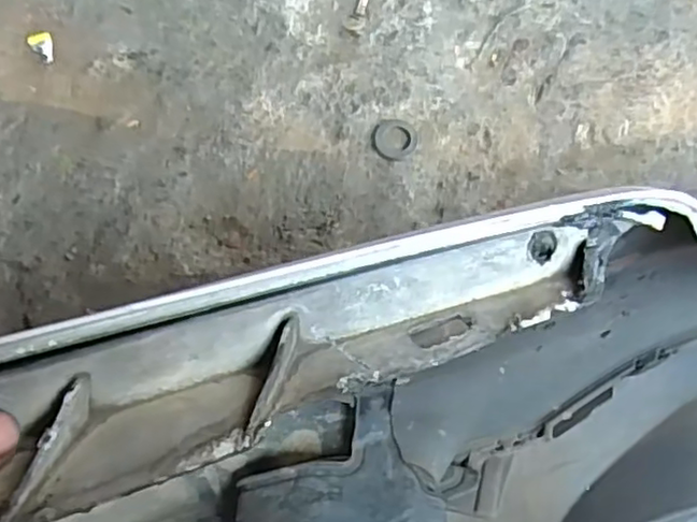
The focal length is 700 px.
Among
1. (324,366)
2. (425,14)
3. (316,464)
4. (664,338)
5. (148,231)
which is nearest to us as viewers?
(324,366)

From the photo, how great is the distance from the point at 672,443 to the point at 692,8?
0.478 meters

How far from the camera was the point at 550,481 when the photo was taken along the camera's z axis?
0.546m

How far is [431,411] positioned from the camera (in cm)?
45.8

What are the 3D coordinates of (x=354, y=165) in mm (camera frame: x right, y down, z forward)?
(8, -93, 719)

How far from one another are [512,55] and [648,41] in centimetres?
13.9

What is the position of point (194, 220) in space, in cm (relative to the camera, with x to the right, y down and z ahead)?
(-15.3, -3.7, 71.8)

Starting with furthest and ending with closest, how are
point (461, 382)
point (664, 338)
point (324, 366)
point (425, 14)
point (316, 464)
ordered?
point (425, 14) > point (664, 338) > point (461, 382) > point (316, 464) > point (324, 366)

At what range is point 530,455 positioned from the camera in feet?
1.809

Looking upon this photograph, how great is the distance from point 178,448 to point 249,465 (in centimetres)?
30.5

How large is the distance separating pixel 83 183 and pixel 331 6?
33.1 centimetres

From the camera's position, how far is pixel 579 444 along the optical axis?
54.4cm

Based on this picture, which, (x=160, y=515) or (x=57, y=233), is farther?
(x=57, y=233)

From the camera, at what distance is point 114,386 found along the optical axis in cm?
16.6

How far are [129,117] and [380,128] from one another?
27.1 cm

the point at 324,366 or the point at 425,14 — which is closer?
the point at 324,366

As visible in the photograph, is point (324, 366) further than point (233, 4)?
No

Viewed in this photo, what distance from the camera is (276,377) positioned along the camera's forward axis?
0.555ft

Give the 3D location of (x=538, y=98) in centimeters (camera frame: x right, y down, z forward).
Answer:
(19.6, -16.4, 72.0)

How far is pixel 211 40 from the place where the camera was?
805 millimetres

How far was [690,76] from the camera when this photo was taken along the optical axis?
0.707 meters

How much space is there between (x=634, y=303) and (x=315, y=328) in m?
0.374

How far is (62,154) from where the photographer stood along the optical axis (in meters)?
0.766
